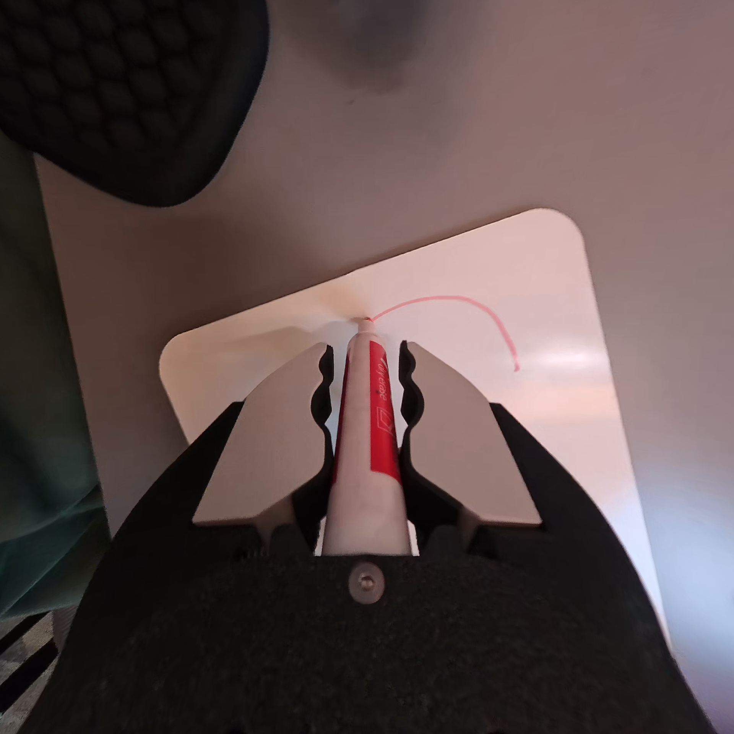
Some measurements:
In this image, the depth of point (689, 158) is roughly 5.5 inches.
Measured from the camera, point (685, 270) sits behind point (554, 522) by 3.4 inches.
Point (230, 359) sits 6.7 inches from the camera.
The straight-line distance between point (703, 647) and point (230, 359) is 12.4 inches.
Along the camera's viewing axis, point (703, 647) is 7.0 inches out.
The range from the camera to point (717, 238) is 5.7 inches.
